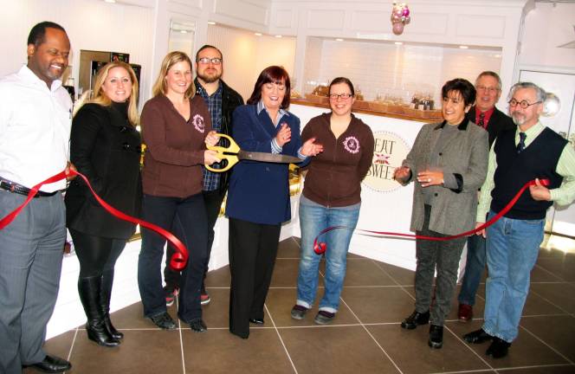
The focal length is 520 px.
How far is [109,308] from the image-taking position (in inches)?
113

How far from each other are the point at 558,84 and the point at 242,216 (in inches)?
225

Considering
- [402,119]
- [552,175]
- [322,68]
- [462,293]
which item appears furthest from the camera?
[322,68]

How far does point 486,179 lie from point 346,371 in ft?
4.51

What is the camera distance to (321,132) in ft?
10.2

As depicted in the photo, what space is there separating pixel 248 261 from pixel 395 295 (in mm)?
1506

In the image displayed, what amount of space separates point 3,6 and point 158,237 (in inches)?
113

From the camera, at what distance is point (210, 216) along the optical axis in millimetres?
3258

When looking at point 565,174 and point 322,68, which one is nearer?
point 565,174

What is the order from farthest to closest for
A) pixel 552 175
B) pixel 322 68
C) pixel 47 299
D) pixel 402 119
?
pixel 322 68, pixel 402 119, pixel 552 175, pixel 47 299

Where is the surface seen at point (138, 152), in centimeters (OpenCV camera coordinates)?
(-75, -17, 262)

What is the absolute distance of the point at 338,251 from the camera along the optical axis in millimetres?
3207

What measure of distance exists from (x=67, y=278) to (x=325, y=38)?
6.02 metres

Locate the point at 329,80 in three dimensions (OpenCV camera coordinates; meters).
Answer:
(0.66, -1.67, 8.20)

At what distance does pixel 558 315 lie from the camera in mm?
3879

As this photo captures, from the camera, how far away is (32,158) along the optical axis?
6.82ft

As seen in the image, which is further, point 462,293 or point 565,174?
point 462,293

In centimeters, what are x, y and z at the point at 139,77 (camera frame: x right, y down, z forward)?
(-163, -121, 574)

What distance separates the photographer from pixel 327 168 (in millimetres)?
3131

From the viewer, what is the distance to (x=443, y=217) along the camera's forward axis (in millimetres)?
2967

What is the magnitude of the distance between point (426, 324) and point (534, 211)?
3.44ft

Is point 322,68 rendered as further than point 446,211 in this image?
Yes

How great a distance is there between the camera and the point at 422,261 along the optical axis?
10.4ft
